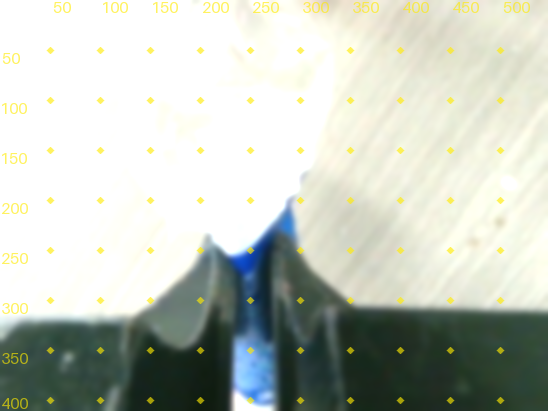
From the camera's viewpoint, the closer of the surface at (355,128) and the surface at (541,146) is the surface at (541,146).
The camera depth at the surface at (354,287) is 0.27m.
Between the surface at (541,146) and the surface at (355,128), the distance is 0.11m.
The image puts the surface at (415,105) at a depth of 0.28m.
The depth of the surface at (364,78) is 0.30m.
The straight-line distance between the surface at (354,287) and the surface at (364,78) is 0.14m.
